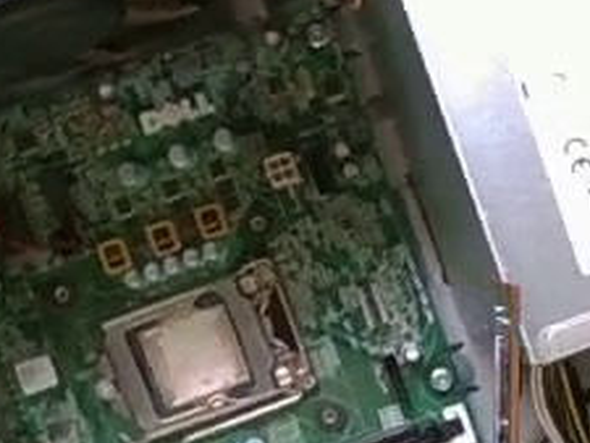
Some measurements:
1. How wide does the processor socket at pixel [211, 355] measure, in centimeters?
~6.8 centimeters
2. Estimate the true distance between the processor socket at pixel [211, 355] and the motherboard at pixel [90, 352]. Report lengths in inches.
~1.8 inches
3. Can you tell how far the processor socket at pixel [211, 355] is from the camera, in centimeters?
~37.6 centimeters
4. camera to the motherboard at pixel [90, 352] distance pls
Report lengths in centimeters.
~37.8 centimeters
